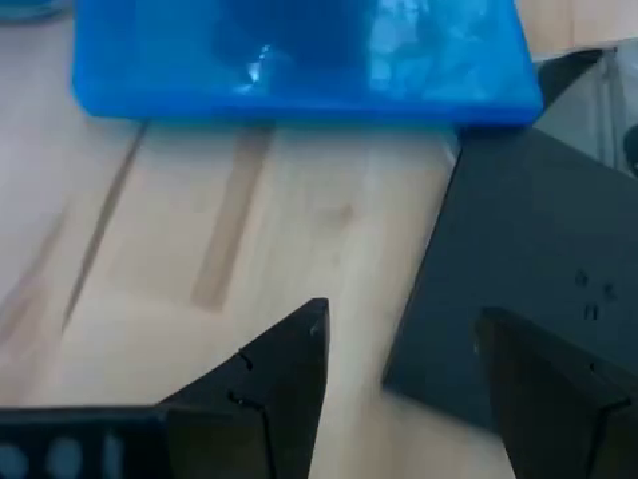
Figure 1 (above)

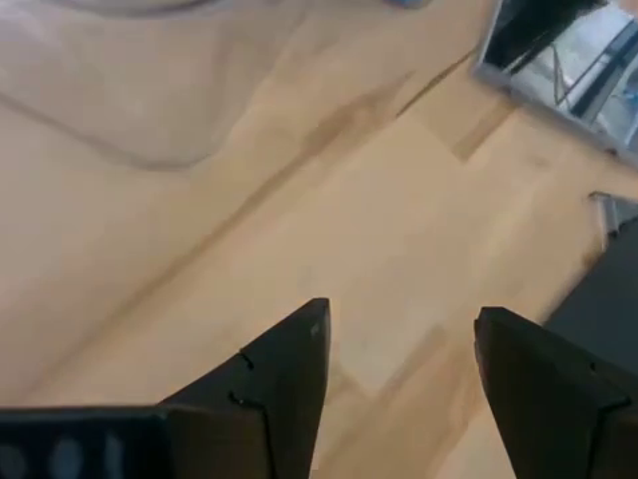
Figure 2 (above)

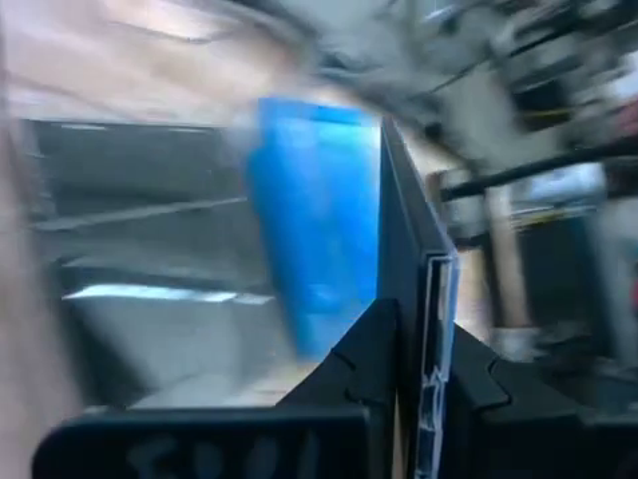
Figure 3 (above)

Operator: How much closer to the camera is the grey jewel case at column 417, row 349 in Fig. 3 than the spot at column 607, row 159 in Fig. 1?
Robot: 5.2 inches
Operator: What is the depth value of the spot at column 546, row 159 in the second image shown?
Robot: 10.9 inches
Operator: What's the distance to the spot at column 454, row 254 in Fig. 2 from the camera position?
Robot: 9.4 inches
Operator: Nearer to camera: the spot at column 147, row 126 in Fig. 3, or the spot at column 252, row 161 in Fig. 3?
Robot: the spot at column 147, row 126 in Fig. 3
